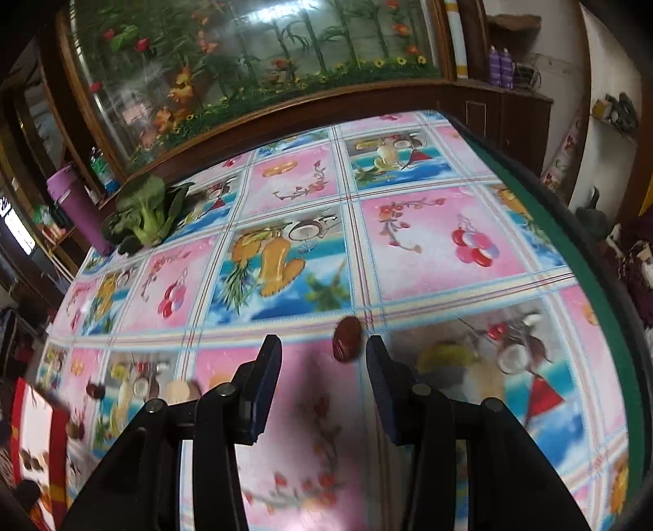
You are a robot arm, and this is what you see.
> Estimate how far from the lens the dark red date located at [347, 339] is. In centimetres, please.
14.0 cm
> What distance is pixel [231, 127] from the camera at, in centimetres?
92.9 cm
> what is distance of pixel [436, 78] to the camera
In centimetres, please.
81.5 cm
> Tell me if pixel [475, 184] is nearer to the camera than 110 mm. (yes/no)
no
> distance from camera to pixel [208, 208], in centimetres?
34.0 cm
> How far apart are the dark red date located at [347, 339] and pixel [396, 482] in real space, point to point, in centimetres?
8.9 cm
